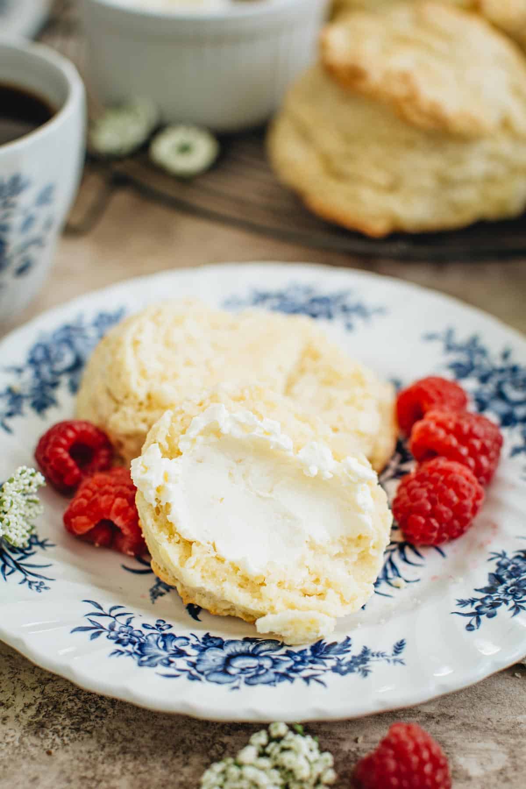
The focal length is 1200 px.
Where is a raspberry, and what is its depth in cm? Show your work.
Pixel: (437, 502)
Edges: (402, 531), (472, 473)
Size in pixels = √((472 − 402)² + (531 − 473)²) = 91 px
Real size ≈ 2.2 cm
Depth = focal length × real size ÷ size in pixels = 1200 × 2.2 ÷ 91 = 29.0 cm
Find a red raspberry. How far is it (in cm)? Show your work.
Pixel: (459, 441)
Edges: (412, 428), (500, 453)
Size in pixels = √((500 − 412)² + (453 − 428)²) = 91 px
Real size ≈ 2.3 cm
Depth = focal length × real size ÷ size in pixels = 1200 × 2.3 ÷ 91 = 30.3 cm
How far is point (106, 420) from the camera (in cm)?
30.9
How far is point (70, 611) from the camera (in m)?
0.272
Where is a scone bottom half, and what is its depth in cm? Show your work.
Pixel: (259, 513)
Edges: (155, 424), (364, 601)
Size in pixels = √((364 − 155)² + (601 − 424)²) = 274 px
Real size ≈ 6.3 cm
Depth = focal length × real size ÷ size in pixels = 1200 × 6.3 ÷ 274 = 27.6 cm
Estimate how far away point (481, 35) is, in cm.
41.4
